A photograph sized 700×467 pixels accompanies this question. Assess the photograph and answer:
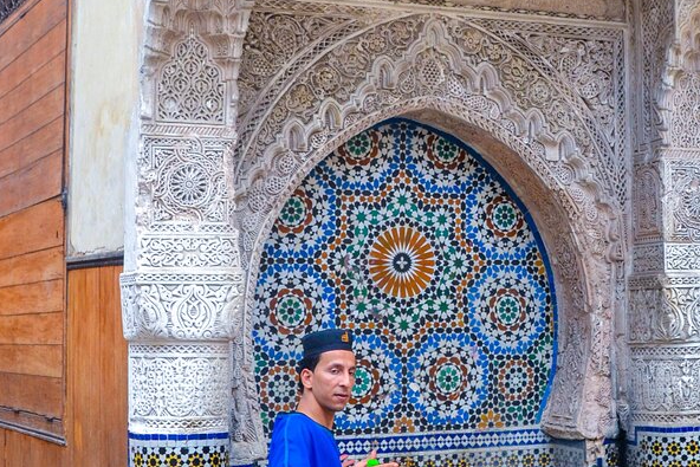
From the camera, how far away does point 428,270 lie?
16.4 feet

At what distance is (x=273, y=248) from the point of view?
475cm

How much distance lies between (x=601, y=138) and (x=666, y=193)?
35cm

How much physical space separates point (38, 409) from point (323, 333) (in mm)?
2213

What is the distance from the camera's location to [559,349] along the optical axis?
515 centimetres

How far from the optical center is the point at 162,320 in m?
4.17

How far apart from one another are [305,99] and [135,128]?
694mm

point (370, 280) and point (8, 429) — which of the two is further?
point (8, 429)

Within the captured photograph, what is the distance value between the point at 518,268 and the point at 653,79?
89cm

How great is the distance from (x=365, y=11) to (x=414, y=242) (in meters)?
0.89

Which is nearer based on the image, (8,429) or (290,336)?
(290,336)

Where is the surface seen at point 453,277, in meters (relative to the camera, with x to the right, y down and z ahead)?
(0.40, 0.17, 5.02)

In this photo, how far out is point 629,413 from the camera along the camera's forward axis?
5030 millimetres

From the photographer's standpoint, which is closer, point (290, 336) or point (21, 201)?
point (290, 336)

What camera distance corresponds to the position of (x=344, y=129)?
4738 millimetres

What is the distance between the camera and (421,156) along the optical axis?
16.4ft

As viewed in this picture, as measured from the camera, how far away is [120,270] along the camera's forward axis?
456 cm

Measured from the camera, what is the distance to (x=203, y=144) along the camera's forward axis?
14.1ft

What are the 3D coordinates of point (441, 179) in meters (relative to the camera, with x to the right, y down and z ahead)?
(0.35, -0.21, 5.03)

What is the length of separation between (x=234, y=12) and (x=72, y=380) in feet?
5.46

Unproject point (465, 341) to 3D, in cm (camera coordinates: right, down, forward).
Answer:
(44, 41, 503)
